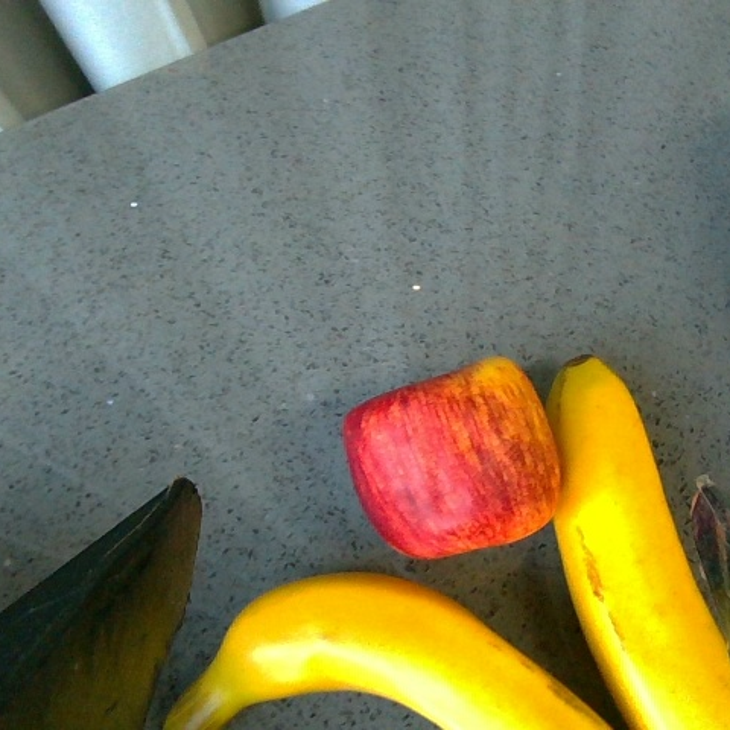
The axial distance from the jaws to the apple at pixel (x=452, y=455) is 7 centimeters.
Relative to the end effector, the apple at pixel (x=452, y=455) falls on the right.
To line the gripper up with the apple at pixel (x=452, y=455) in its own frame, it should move 1 centimeter to the right and 4 centimeters down.
